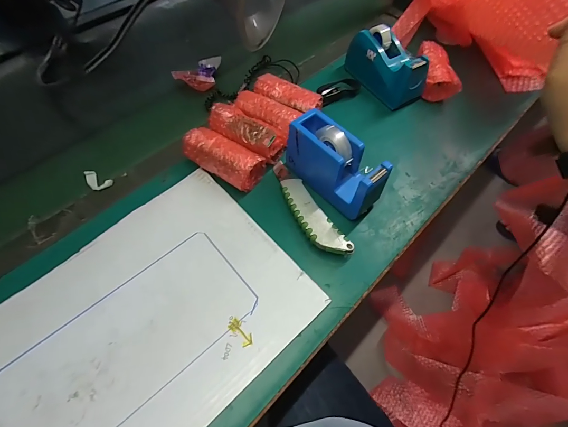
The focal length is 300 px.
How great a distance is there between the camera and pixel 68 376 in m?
0.29

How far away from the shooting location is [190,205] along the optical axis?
382 mm

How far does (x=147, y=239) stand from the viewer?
14.42 inches

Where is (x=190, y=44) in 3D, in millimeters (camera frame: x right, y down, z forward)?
(-182, -327, 578)

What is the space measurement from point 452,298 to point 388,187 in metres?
0.86

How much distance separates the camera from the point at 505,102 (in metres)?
0.50

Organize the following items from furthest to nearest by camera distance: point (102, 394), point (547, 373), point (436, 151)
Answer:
point (547, 373) → point (436, 151) → point (102, 394)

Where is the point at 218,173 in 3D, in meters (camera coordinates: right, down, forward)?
(-0.086, -0.052, 0.391)

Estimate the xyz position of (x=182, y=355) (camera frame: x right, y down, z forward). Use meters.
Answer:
(-0.102, 0.143, 0.301)

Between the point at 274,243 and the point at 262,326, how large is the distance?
0.311 ft

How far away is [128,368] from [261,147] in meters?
0.29

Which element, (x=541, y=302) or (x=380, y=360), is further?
(x=380, y=360)

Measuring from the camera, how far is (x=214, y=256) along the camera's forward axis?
0.35 m

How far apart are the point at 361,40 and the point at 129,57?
0.39m

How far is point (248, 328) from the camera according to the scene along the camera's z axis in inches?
12.38

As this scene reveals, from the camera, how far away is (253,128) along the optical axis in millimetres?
401

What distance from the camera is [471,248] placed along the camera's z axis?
1.09m

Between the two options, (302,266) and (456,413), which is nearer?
(302,266)

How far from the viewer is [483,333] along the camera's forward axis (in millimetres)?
798

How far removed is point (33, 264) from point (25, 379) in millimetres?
118

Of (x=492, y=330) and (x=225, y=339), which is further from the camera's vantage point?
(x=492, y=330)

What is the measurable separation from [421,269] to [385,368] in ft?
1.31

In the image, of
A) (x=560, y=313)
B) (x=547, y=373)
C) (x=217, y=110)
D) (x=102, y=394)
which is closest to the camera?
(x=102, y=394)
